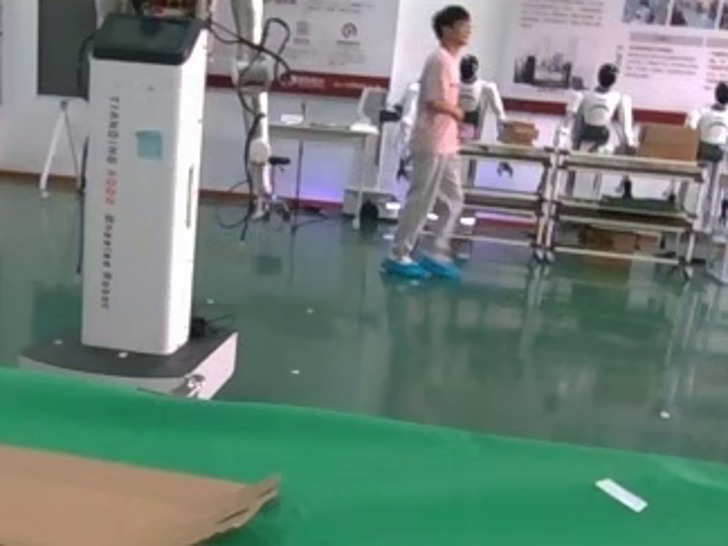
### So how far away from us is the point at [178, 365] in this picture?
2.57 m

### Could you estimate how far the point at [598, 151] is from the camera?
5.87 m

### How far is the point at [315, 5] from where the picture was taken?
6.44 m

### camera to the point at [230, 264] distance pls
4.98 m

